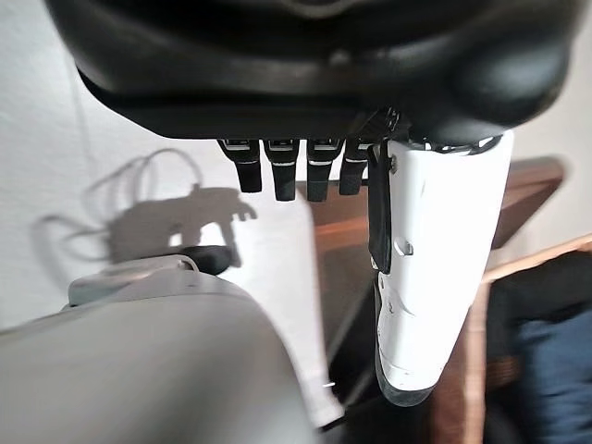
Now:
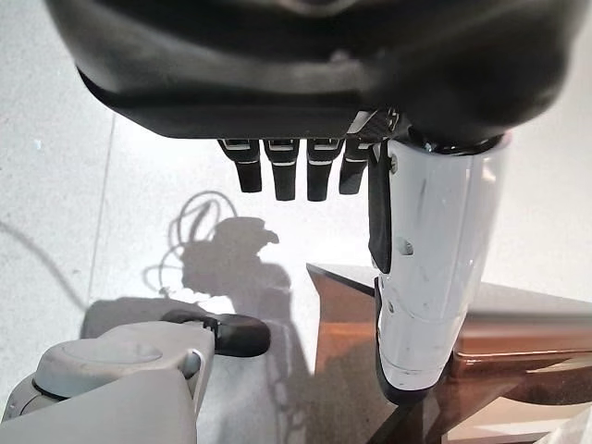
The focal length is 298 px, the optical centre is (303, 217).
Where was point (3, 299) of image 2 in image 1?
[13, 280]
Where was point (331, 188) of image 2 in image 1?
hidden
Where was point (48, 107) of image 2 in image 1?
out of view
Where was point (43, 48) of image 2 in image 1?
out of view
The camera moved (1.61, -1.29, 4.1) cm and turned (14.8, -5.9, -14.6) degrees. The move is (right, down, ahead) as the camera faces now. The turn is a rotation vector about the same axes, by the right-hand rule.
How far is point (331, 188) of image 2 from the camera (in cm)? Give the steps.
Match in image 1: hidden, so can't triangulate
Depth by eye: about 61.1 cm
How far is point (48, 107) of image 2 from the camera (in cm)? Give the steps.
Match in image 1: out of view, so can't triangulate
Depth by eye: about 50.8 cm
